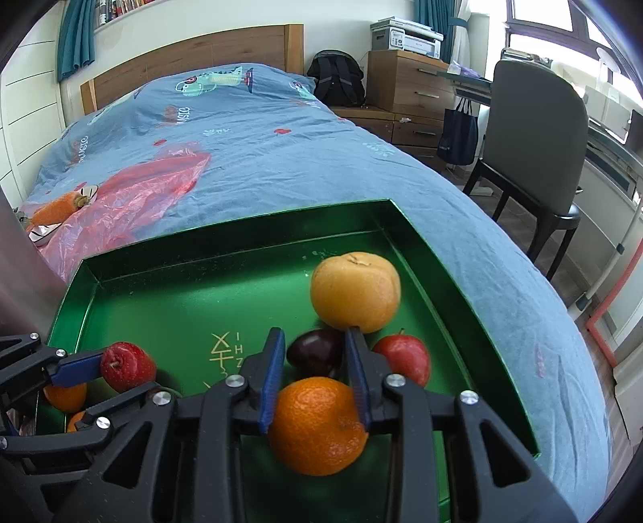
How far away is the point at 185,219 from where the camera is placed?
23.5 cm

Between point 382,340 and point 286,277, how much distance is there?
8.9 centimetres

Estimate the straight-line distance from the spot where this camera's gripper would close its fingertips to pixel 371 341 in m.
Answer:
0.038

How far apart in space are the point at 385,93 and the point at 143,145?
4.438 feet

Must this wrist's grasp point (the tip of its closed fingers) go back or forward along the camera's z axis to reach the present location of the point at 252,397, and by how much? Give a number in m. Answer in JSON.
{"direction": "back", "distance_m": 0.055}

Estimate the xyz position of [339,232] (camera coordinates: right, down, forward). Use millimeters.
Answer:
(21, -33, 213)

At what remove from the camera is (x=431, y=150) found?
1.401 m

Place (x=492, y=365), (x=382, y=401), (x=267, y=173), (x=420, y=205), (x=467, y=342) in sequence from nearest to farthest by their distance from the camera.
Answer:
(x=382, y=401)
(x=492, y=365)
(x=467, y=342)
(x=420, y=205)
(x=267, y=173)

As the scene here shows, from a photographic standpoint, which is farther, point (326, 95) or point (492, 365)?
point (326, 95)

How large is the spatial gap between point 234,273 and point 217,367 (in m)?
0.077

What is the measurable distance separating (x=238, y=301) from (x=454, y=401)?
0.477 feet

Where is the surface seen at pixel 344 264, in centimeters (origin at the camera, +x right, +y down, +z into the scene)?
(1.5, -0.3, 12.8)

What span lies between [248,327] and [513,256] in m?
0.257

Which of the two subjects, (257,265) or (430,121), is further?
(430,121)

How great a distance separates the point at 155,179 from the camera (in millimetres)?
317

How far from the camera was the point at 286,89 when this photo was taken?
0.931 m

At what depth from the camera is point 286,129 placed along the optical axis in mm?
518

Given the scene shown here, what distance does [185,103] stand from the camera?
2.513ft

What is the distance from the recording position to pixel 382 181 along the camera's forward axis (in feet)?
0.961

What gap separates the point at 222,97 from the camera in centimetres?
82.7

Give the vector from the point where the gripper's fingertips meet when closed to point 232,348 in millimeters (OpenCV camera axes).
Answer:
(-52, 12, 14)

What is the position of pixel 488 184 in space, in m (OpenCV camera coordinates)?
(1.311, -0.640, 1.440)

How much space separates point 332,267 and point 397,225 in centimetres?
9.4

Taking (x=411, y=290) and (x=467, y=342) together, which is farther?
(x=411, y=290)

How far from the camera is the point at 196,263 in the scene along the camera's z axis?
7.64 inches

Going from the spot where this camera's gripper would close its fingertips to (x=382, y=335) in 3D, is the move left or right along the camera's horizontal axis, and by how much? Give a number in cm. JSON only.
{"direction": "right", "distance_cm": 4.2}

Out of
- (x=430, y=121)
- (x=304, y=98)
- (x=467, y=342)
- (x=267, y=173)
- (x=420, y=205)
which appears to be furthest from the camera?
(x=430, y=121)
